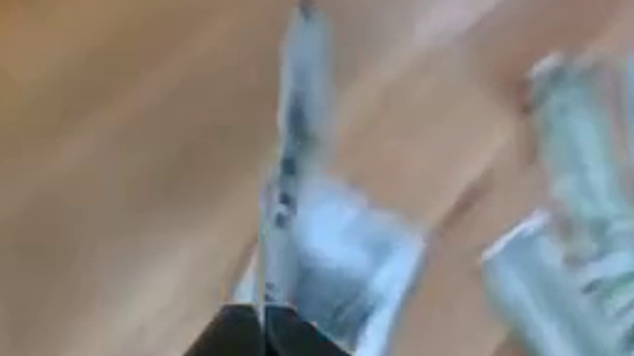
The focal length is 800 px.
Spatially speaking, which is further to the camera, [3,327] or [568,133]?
[568,133]

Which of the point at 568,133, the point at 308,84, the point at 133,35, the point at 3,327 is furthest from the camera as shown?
the point at 568,133

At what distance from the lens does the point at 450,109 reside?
0.941ft

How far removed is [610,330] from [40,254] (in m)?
0.20

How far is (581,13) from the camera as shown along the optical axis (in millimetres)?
333

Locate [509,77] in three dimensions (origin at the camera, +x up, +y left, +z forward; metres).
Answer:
(0.036, -0.068, 0.305)

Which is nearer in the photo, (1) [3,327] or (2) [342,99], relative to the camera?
(1) [3,327]

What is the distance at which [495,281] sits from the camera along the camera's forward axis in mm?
277

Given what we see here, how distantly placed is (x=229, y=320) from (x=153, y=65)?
148 mm

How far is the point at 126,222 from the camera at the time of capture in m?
0.22

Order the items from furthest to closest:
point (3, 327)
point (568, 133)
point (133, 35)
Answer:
point (568, 133) > point (133, 35) > point (3, 327)

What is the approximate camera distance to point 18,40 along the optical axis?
21.4 centimetres

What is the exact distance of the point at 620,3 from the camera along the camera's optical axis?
1.138ft

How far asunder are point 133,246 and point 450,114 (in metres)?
0.13

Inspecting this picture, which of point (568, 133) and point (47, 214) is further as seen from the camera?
point (568, 133)

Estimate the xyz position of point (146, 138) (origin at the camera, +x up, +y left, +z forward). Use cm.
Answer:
(1.1, 4.9, 22.6)

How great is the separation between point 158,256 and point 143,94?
0.05 meters

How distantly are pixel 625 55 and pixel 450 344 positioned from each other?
0.15m

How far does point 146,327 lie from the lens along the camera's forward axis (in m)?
0.21

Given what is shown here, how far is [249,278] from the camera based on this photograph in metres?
0.23

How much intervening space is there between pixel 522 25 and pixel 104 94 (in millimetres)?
167

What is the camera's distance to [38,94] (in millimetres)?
212

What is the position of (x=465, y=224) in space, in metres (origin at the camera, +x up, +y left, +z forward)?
(-0.016, -0.048, 0.277)
